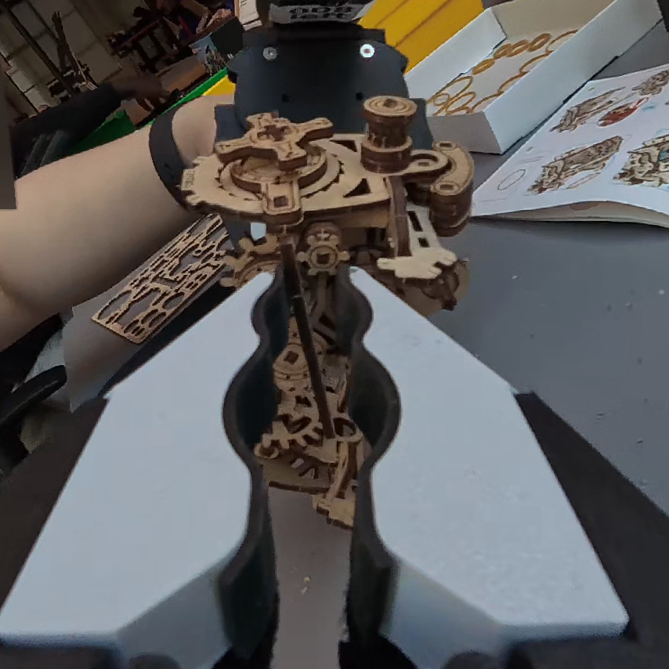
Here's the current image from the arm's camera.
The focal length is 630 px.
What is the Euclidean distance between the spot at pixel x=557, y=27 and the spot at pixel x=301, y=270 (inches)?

19.4

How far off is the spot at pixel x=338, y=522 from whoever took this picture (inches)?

8.6

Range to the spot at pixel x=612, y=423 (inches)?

8.6

